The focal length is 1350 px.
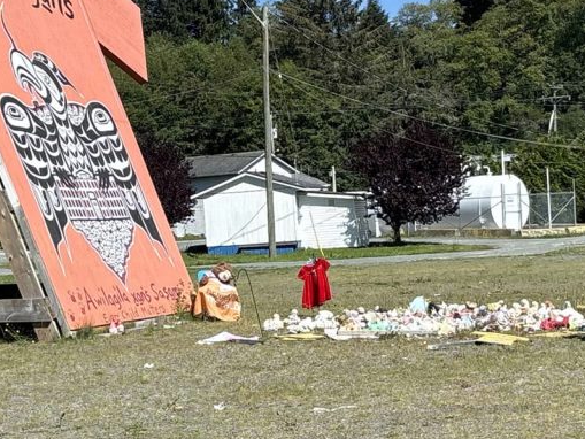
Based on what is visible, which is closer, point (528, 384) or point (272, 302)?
point (528, 384)

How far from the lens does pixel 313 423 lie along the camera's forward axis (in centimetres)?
921

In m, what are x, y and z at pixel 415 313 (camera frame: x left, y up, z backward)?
(-1.40, -1.07, -15.43)

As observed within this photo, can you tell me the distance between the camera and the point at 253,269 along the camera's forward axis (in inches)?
1399

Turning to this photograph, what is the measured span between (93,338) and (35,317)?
71 cm

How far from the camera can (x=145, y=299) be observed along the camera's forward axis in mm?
17163

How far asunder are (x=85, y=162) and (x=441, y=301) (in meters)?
5.58

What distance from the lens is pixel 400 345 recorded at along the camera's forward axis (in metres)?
13.7

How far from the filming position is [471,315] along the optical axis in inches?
591

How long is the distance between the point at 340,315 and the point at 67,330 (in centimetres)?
331

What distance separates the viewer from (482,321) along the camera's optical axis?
14.6m

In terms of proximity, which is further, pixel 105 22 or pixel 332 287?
pixel 332 287

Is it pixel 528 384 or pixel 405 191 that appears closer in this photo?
pixel 528 384

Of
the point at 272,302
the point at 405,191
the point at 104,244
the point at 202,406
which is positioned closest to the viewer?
the point at 202,406

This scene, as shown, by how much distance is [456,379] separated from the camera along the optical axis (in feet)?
36.1

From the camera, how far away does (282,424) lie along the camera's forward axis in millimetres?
9216

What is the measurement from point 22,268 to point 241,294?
8982 mm

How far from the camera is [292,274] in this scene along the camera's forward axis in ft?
105

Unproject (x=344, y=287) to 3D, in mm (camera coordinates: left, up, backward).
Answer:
(-931, -1234, -24391)

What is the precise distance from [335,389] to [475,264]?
22617 millimetres

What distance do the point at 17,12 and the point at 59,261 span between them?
3.77 meters

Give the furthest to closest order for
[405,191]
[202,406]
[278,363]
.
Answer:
[405,191] → [278,363] → [202,406]

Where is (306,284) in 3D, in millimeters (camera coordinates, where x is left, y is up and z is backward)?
(-179, -846, -17607)
